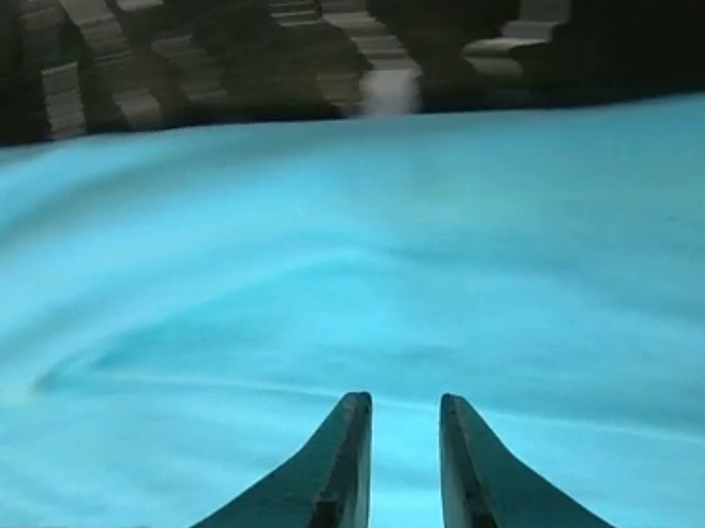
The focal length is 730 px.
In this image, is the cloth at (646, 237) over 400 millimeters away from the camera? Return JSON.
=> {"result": false}
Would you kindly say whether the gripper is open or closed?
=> The gripper is open, with a gap between its two fingertips.
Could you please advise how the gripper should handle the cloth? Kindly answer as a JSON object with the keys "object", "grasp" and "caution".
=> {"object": "cloth", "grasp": "Pinch a raised fold or an edge between the two fingertips, then lift slowly.", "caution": "Avoid pressing hard into the surface beneath or pulling sharply, as the fabric may slip or bunch up."}
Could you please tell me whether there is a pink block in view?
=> No, there is no pink block in view.
